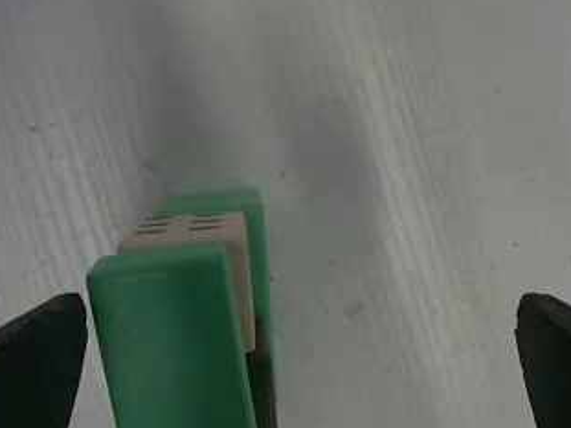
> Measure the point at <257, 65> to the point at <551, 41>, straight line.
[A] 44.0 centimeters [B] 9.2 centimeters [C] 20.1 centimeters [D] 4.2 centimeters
[B] 9.2 centimeters
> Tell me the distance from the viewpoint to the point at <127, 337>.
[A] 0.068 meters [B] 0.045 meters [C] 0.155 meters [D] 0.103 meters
[C] 0.155 meters
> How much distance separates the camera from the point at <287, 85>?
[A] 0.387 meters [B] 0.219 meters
[B] 0.219 meters
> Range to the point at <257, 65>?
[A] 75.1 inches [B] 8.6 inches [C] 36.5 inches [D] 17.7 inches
[B] 8.6 inches
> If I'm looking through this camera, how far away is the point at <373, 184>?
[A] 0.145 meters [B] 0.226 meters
[B] 0.226 meters
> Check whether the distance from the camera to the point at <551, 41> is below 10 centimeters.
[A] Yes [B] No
[B] No
